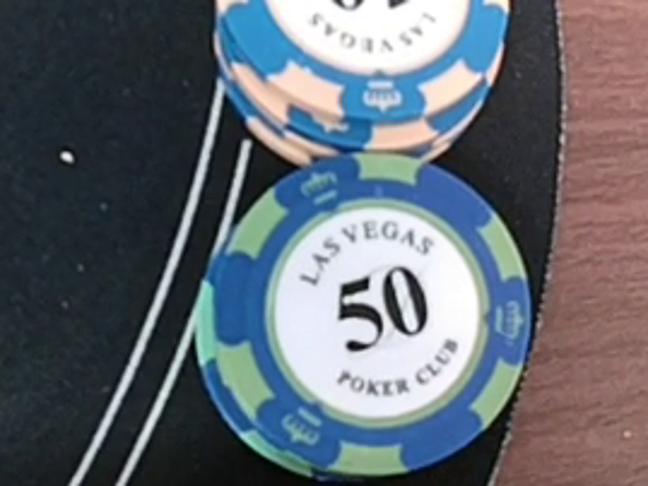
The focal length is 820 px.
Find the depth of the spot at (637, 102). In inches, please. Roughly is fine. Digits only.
5

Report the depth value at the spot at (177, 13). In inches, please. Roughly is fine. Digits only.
4

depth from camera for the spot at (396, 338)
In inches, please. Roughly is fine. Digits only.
4

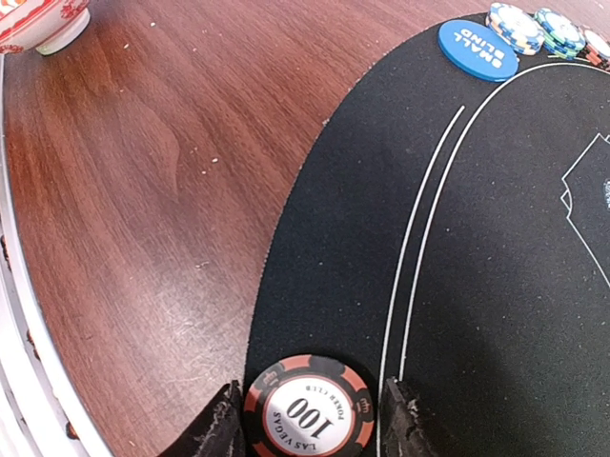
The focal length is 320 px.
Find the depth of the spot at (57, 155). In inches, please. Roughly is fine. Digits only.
5

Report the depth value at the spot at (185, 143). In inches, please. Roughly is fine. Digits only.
5

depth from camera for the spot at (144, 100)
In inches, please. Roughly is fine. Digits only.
5

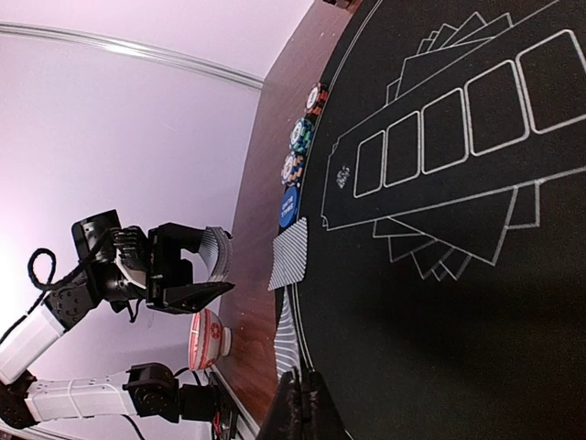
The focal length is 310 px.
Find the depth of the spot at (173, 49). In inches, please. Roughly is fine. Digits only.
28

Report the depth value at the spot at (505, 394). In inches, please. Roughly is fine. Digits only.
3

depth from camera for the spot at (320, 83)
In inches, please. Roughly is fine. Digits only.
13

